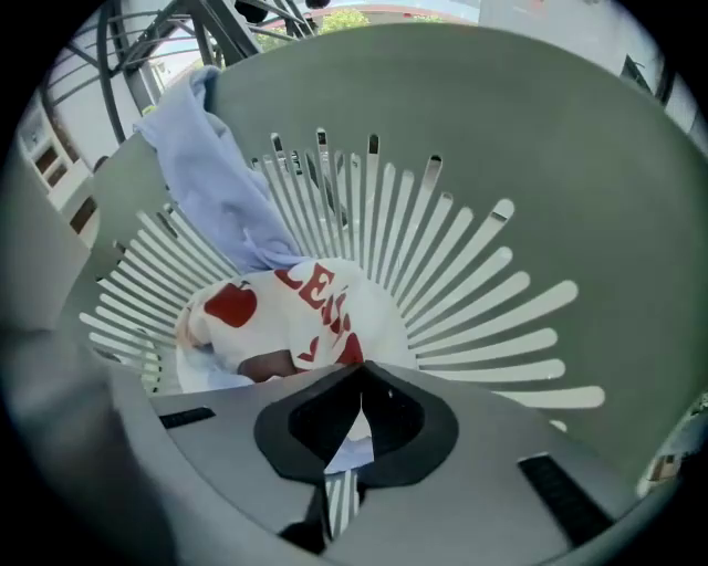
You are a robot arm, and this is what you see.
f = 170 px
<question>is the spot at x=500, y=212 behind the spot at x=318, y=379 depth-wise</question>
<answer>Yes.</answer>
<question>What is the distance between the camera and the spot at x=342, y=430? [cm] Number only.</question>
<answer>8.2</answer>
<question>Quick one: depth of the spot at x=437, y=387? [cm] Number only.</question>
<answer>7.0</answer>
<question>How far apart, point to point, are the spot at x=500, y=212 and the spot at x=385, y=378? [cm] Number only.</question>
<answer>53.0</answer>
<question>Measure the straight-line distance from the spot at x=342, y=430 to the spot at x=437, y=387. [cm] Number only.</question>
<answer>6.4</answer>
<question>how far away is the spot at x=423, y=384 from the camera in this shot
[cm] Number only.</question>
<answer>7.5</answer>
